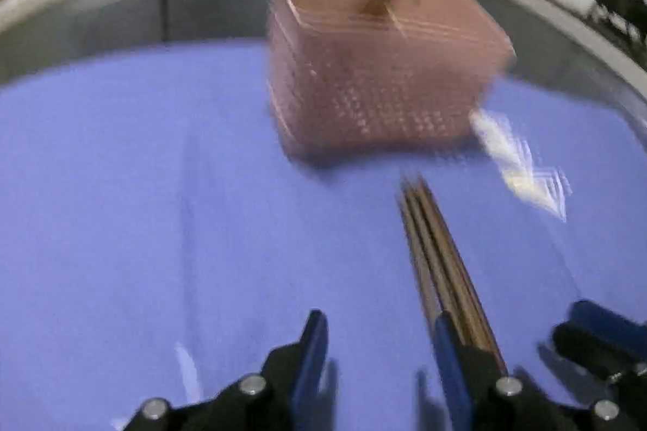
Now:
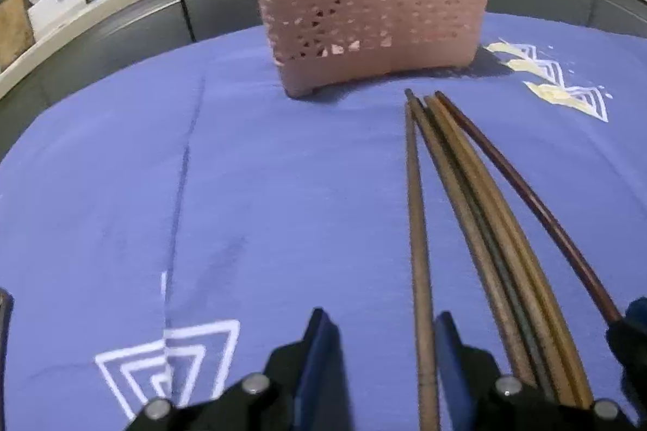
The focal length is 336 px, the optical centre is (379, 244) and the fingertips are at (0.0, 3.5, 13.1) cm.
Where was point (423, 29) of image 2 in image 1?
[425, 114]
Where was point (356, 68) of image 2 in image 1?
[357, 142]
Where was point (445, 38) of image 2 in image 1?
[440, 123]
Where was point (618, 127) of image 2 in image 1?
[573, 219]
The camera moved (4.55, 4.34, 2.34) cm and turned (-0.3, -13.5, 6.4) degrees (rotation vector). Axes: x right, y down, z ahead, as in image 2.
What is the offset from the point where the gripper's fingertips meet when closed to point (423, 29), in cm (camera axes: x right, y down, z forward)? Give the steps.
In image 1: (425, 114)
Lens distortion: too large to triangulate
Depth ≈ 19.2 cm
Right of the camera ≈ 3.0 cm
Down from the camera ≈ -14.6 cm
Offset = (right, down, depth) - fingertips = (3.0, -14.6, 19.2) - (0.0, 3.5, 13.1) = (3.0, -18.1, 6.1) cm
Between the fingers? no
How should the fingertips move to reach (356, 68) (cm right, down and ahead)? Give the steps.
In image 1: (357, 142)
Lens distortion: too large to triangulate
Depth ≈ 20.4 cm
Right of the camera ≈ -1.6 cm
Down from the camera ≈ -11.8 cm
Offset = (right, down, depth) - fingertips = (-1.6, -11.8, 20.4) - (0.0, 3.5, 13.1) = (-1.6, -15.3, 7.3) cm
Between the fingers? no
